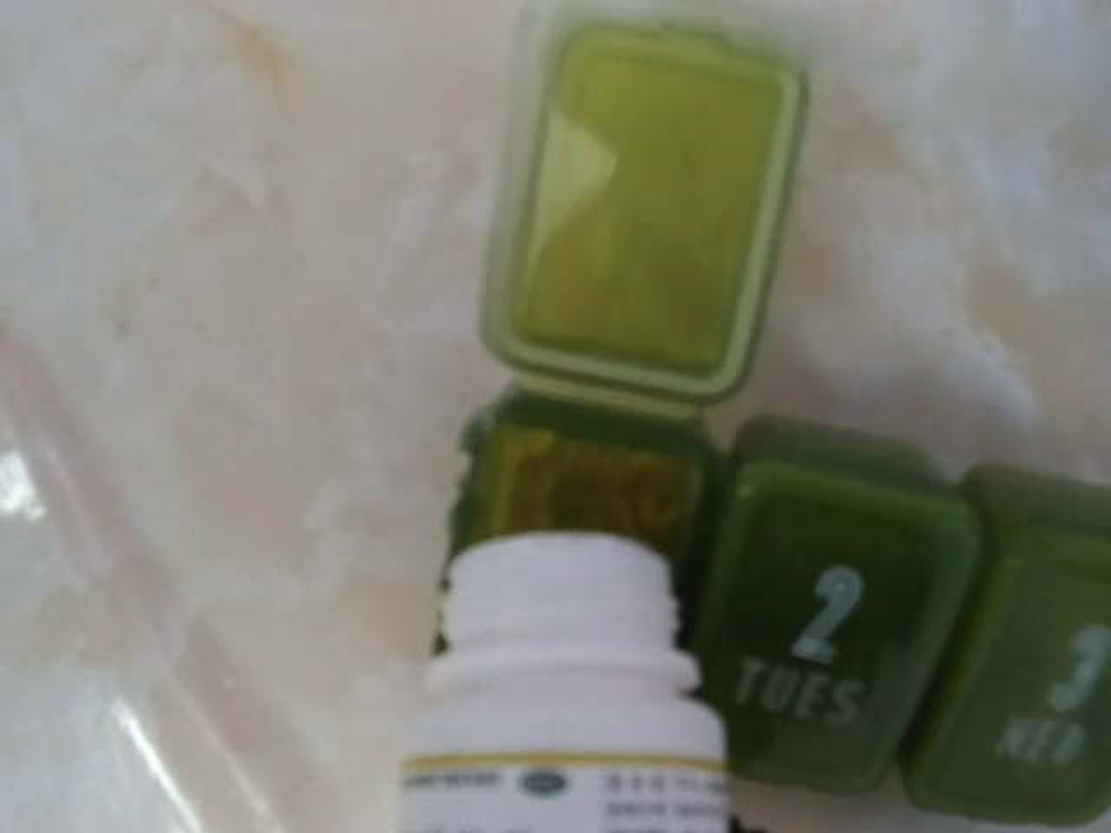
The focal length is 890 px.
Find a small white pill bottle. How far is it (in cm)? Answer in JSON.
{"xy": [565, 728], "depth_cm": 7.5}
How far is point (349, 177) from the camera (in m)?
0.13
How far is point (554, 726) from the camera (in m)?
0.07
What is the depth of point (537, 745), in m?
0.07
